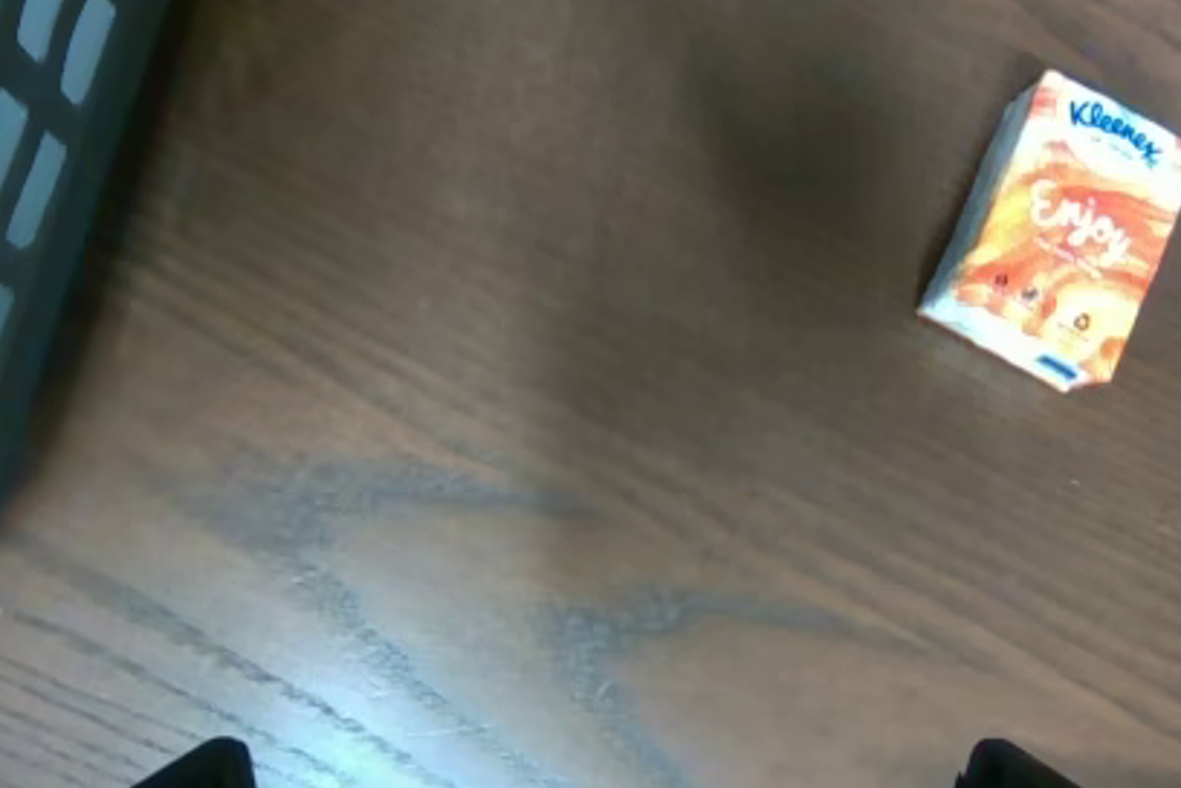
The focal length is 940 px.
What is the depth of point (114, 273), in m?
0.262
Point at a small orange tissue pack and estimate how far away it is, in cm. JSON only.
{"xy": [1046, 270], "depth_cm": 24.8}
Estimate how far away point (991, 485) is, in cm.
27.3
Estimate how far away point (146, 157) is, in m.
0.265
